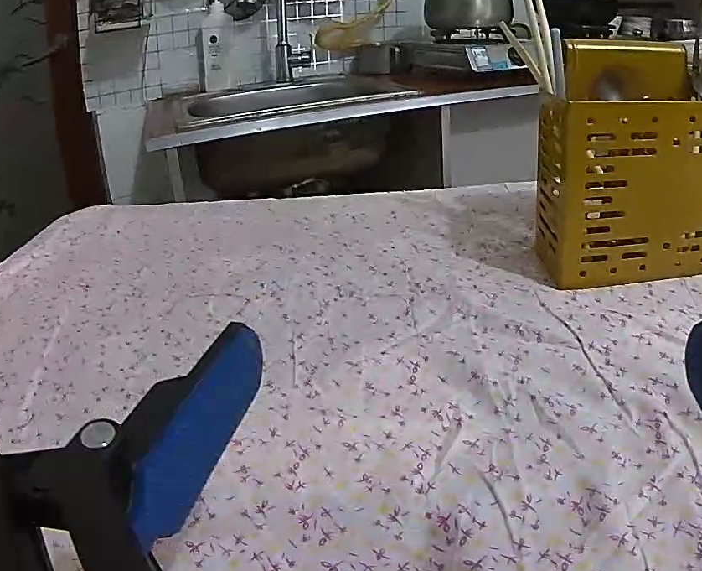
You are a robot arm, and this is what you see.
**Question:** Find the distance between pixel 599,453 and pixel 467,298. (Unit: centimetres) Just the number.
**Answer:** 14.9

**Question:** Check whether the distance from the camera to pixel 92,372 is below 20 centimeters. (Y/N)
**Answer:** N

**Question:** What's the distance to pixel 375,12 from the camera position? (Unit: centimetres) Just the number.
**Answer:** 140.1

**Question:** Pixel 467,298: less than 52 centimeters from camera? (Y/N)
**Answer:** Y

